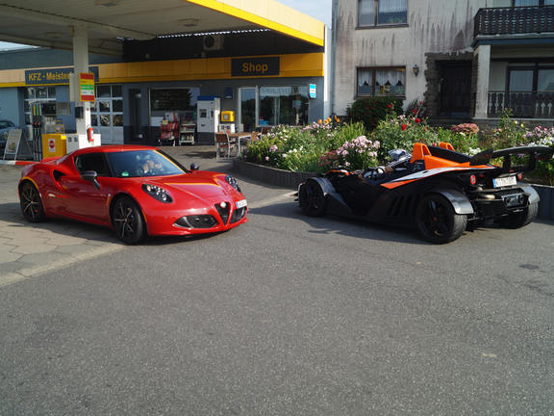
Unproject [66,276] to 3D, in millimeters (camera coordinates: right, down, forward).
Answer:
(-2246, 735, 5678)

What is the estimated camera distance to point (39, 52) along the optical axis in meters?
31.4

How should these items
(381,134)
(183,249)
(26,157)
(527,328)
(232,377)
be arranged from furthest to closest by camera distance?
1. (26,157)
2. (381,134)
3. (183,249)
4. (527,328)
5. (232,377)

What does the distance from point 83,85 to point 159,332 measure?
15673mm

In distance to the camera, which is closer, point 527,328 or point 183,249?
point 527,328

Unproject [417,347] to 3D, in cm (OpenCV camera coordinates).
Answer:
(103, 102, 385)

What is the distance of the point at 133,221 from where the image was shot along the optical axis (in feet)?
22.7

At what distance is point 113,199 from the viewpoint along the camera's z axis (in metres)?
7.16

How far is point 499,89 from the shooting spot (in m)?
22.2

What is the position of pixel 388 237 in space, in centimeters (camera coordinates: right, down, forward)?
(158, 42, 750)

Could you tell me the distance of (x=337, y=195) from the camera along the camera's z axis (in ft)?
28.0

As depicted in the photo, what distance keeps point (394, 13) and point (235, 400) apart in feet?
72.4

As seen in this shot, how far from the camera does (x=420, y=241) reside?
7.24m

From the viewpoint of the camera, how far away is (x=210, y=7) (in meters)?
15.7

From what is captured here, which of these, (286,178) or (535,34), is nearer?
(286,178)

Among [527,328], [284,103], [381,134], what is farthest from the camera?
[284,103]

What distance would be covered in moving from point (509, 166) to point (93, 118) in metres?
26.4

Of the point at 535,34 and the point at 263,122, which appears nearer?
the point at 535,34

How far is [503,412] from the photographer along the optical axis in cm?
297

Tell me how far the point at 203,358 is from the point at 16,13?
53.3ft

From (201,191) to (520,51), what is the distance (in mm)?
19038

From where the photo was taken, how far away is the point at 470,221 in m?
7.08

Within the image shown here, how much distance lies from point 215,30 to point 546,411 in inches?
873
